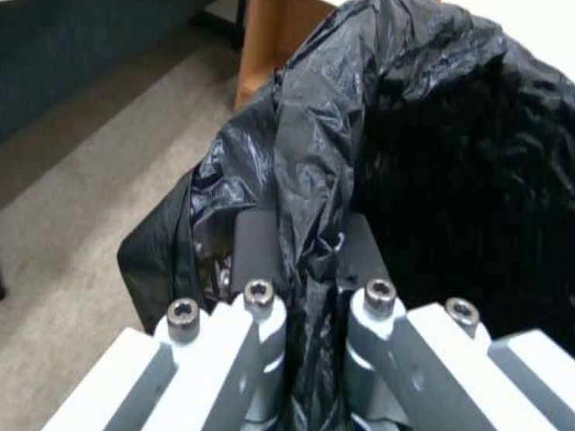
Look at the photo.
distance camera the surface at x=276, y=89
14.3 centimeters
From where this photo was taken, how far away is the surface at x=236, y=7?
127.5 centimeters
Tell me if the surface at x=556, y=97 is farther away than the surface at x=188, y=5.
No
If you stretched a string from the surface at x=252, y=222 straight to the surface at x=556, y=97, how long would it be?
14.8 centimeters
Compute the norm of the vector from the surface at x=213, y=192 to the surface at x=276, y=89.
3.8 centimeters
